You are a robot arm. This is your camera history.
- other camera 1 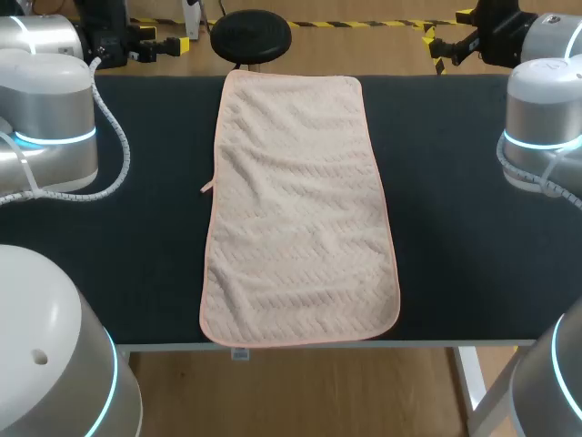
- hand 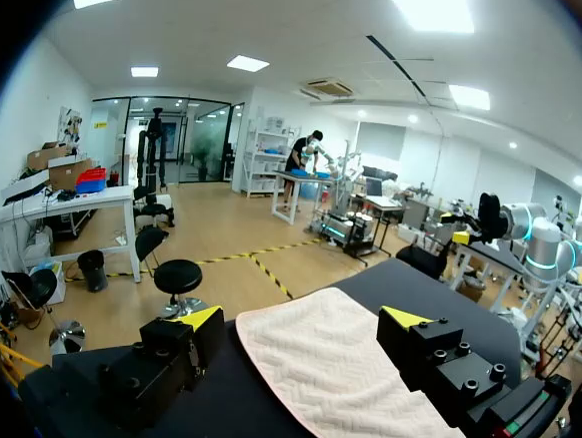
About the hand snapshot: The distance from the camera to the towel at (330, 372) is 1.0 feet.
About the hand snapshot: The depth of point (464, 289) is 4.7 feet.
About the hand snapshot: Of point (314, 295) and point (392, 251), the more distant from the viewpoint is point (392, 251).
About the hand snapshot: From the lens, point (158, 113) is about 5.9 feet away.
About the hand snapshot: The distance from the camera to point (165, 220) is 7.5 feet.
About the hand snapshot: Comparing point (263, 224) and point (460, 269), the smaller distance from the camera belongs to point (460, 269).
